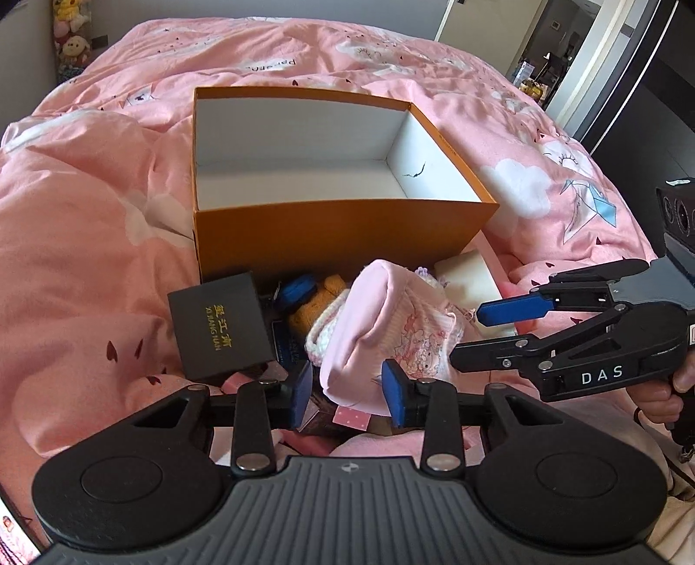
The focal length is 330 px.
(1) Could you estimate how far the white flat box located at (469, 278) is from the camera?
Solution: It's about 32 centimeters away.
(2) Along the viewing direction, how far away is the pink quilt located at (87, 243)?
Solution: The depth is 21 centimeters.
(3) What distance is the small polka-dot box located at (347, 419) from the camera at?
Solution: Roughly 19 centimeters from the viewpoint.
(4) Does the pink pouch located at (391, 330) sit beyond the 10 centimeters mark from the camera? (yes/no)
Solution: Yes.
